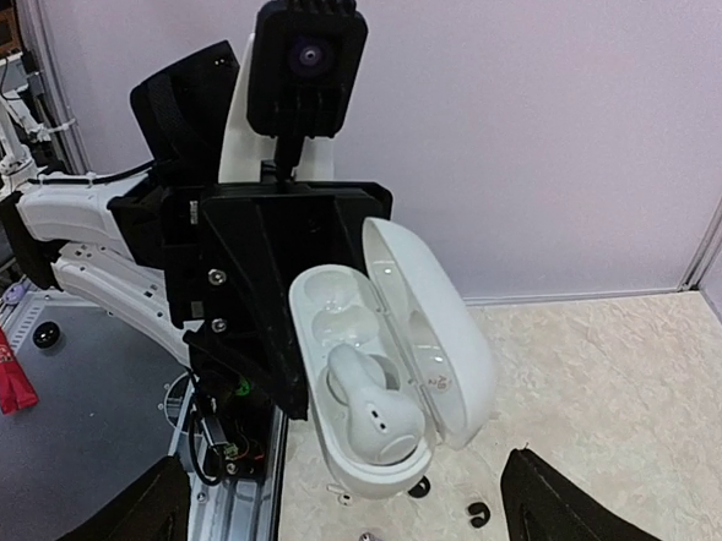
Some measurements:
Query: is it lined up with the white charging case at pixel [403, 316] within 5 centimetres or not
(Y/N)
Result: Y
Query: If the end effector should aim straight at the white earbud at pixel [386, 424], what in-plane move is needed? No need to be exact. Spell it out.
Result: One centimetre to the right, then three centimetres up
Query: How much reach is still needed along the approach axis to get level with the white charging case? No need to be exact. Spell it out.
Result: Two centimetres
